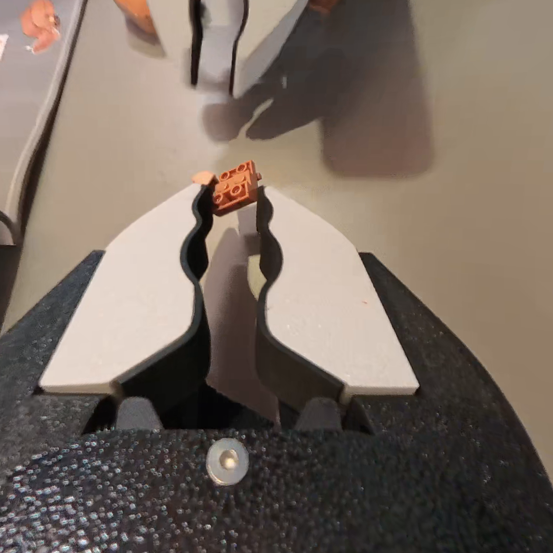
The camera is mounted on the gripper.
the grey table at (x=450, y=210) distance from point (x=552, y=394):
73 millimetres
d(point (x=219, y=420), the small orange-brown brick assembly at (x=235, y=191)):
94 millimetres
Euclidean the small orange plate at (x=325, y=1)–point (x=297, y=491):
221 millimetres
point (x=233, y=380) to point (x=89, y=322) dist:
92 millimetres
